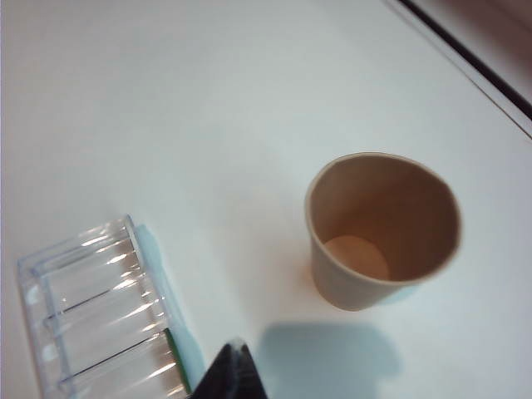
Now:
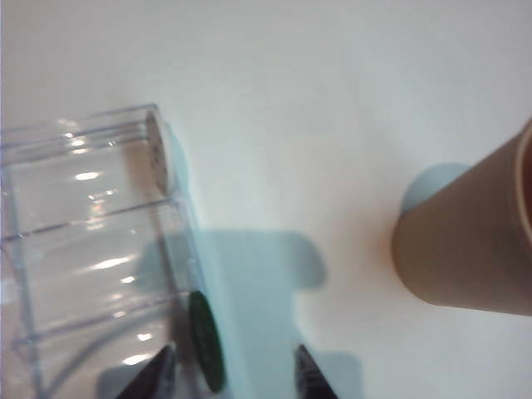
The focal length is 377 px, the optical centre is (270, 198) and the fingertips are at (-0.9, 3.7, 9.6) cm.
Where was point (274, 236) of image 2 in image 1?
[226, 286]
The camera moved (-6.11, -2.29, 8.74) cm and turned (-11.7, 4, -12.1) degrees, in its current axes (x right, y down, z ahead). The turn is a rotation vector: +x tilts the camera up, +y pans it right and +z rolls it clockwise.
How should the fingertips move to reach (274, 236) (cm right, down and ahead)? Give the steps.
In image 1: (226, 286)
Lens distortion: small
Without the rotation = (226, 286) rotated by (11.7, -4, 12.1) degrees = (191, 195)
Shift in x = 191 − 274 = -83 px
Pixels from centre = 191 − 270 = -79 px
Depth = (focal length × move right − pixels from centre × move ahead) ÷ shift = (377 × (-6.11) − (-79) × 8.74) ÷ (-83) = (-2303.47 − (-690.46)) ÷ (-83) = -1613.01 ÷ (-83) = 19.4 cm
Right of the camera = (x − centre x) × depth ÷ focal length = (274 − 270) × 19.4 ÷ 377 = 0.2 cm
Down from the camera = (y − centre y) × depth ÷ focal length = (236 − 198) × 19.4 ÷ 377 = 2.0 cm
From the fingertips = (right, down, depth) − fingertips = (0.2, 2.0, 19.4) − (-0.9, 3.7, 9.6) = (1.1, -1.7, 9.8) cm
Between the fingers? no
